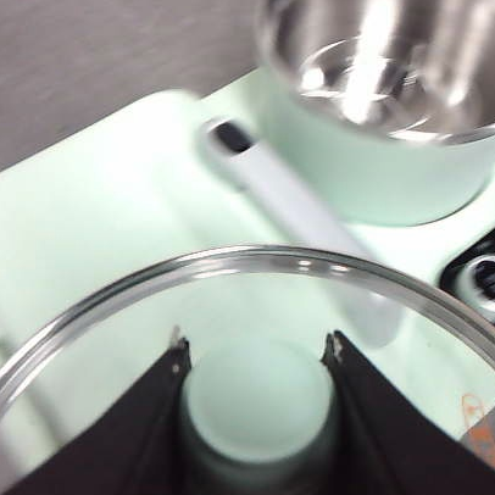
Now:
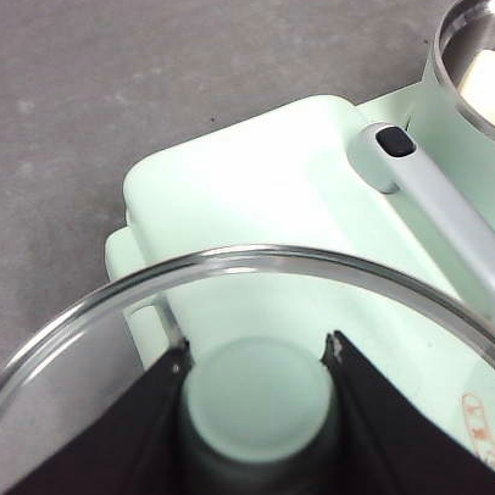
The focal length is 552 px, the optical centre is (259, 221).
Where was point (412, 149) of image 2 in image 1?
[252, 142]
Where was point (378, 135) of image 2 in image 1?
[218, 131]
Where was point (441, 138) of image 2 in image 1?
[287, 123]
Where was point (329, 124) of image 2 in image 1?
[176, 121]
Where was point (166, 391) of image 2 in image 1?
on the gripper
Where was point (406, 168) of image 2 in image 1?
[250, 163]
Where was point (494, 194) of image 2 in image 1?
[347, 173]
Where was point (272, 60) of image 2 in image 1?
[122, 54]
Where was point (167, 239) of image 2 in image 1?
[3, 283]
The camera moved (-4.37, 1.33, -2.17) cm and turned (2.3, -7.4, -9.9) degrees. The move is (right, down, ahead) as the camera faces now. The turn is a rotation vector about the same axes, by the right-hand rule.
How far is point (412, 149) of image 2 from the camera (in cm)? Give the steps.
In image 1: (252, 142)
Lens distortion: small
Corrected for the turn = (252, 142) rotated by (-2.3, 7.4, 9.9) degrees = (335, 170)
Disparity in x = 335 - 412 = -77 px
Pixels from centre = 335 - 259 = 76 px
Depth = (focal length × move right - pixels from centre × move ahead) / disparity = (552 × (-4.37) - 76 × (-2.17)) / (-77) = (-2412.24 - (-164.92)) / (-77) = -2247.32 / (-77) = 29.2 cm
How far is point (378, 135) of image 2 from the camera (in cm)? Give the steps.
In image 1: (218, 131)
Lens distortion: small
Corrected for the turn = (218, 131) rotated by (-2.3, 7.4, 9.9) degrees = (303, 154)
Disparity in x = 303 - 378 = -75 px
Pixels from centre = 303 - 259 = 44 px
Depth = (focal length × move right - pixels from centre × move ahead) / disparity = (552 × (-4.37) - 44 × (-2.17)) / (-75) = (-2412.24 - (-95.48)) / (-75) = -2316.76 / (-75) = 30.9 cm
